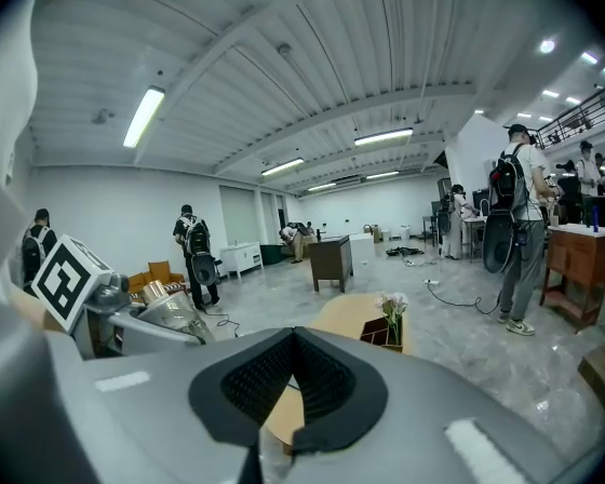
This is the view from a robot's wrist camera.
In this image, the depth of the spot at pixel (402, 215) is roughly 185.1 in.
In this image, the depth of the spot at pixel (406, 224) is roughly 184.5 in.
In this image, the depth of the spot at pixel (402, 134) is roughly 94.8 in.
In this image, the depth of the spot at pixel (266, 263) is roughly 183.1 in.
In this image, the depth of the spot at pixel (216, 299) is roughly 84.0 in.
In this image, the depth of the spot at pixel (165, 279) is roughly 90.8 in.
